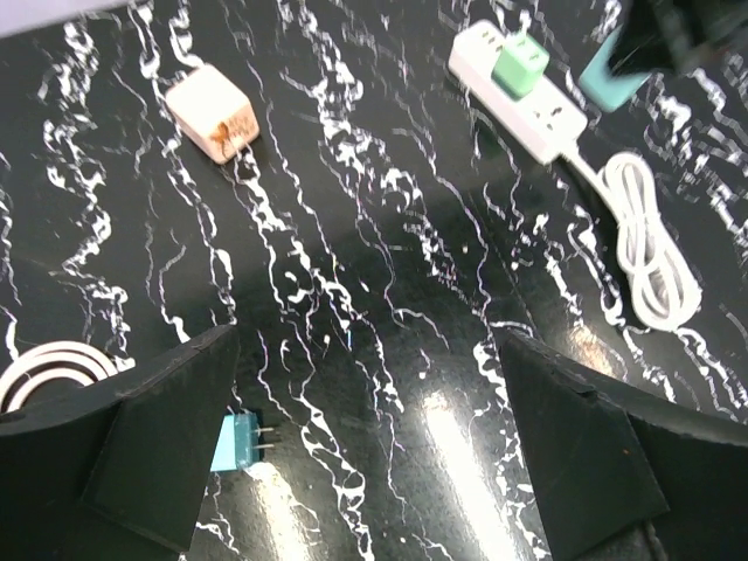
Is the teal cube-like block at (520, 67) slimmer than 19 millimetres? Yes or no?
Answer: no
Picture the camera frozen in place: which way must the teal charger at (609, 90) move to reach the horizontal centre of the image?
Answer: left
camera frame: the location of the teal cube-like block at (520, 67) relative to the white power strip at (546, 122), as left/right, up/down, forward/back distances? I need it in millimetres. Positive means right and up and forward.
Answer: -34, +40, -30
